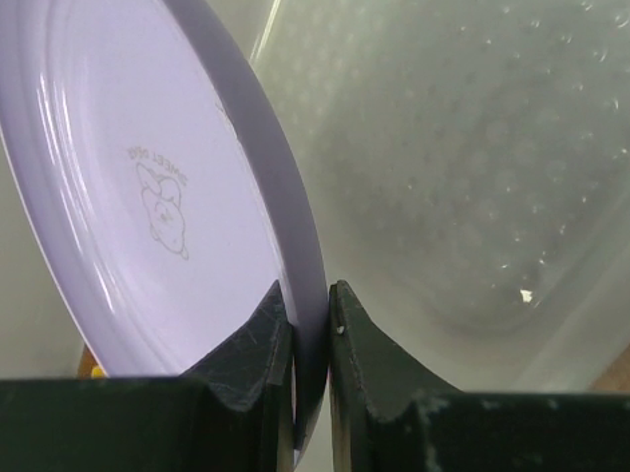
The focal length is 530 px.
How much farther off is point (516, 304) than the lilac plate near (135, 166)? 8.8 centimetres
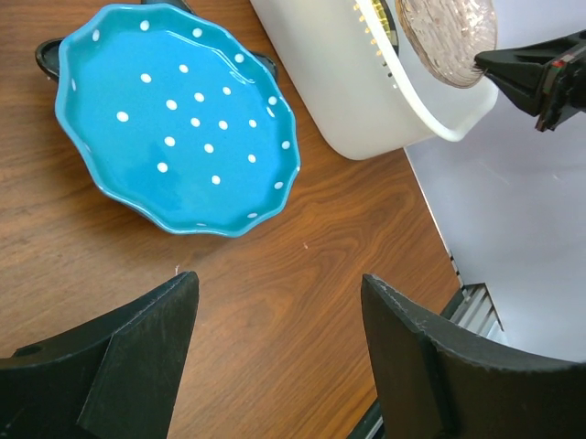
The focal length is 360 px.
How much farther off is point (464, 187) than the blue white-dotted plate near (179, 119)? 31.3 centimetres
